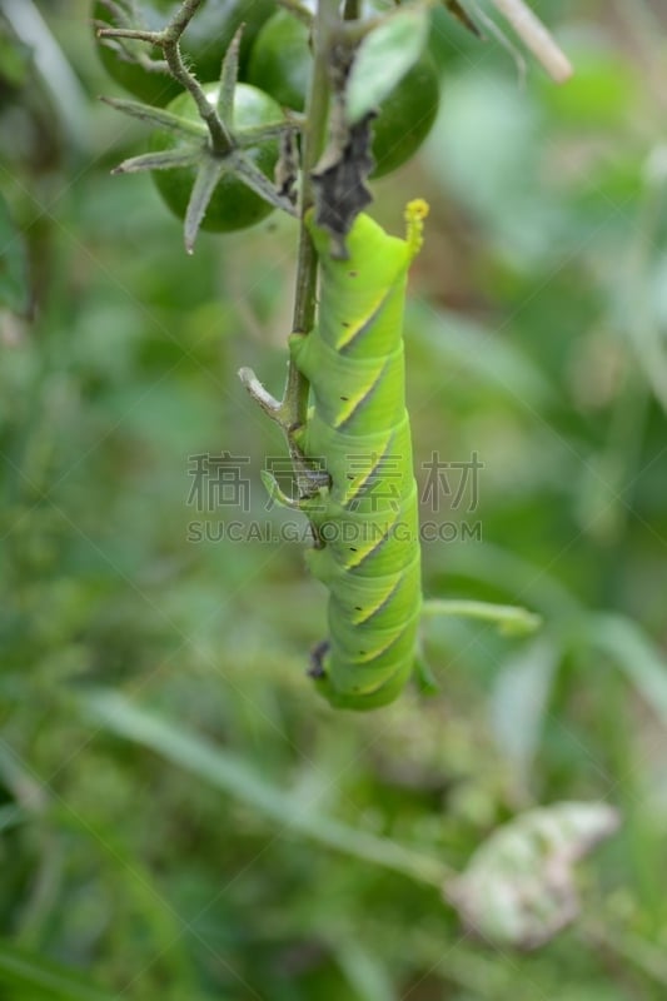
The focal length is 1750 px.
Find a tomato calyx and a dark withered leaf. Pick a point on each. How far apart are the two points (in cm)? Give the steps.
Tomato calyx: pixel (209, 147), depth ≈ 28.4 cm
Dark withered leaf: pixel (343, 183), depth ≈ 26.5 cm
Difference across the image ≈ 2.4 cm
Depth difference = 28.4 - 26.5 = 1.9 cm
Total distance = √(difference across the image² + depth difference²) = √(2.4² + 1.9²) = 3.1 cm
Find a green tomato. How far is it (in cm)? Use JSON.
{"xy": [394, 110], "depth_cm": 31.4}
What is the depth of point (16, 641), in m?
0.431
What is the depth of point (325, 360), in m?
0.292
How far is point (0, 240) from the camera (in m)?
0.339
